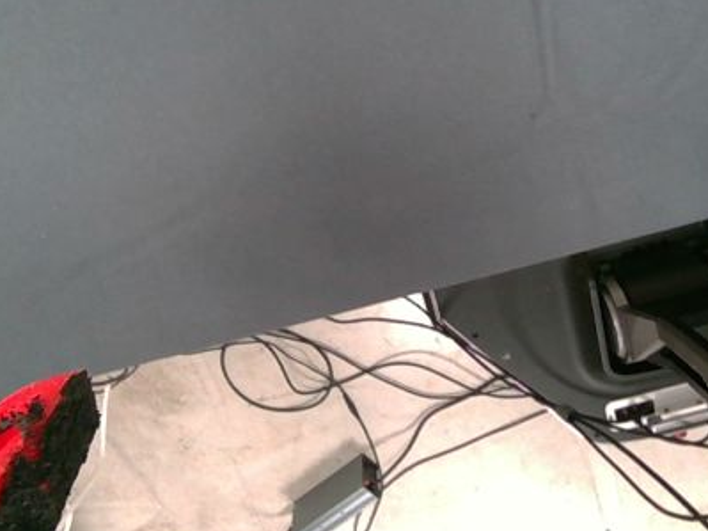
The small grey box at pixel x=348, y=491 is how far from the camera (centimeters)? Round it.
161 cm or so.
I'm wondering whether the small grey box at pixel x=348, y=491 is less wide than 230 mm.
yes
